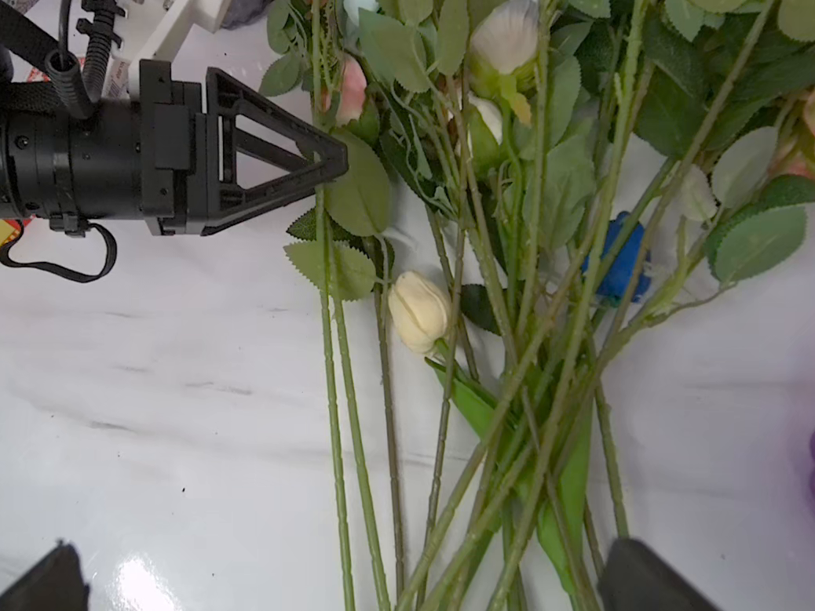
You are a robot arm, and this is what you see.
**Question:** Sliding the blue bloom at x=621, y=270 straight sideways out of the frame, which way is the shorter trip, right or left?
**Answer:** right

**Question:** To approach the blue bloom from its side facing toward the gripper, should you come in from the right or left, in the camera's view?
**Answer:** left

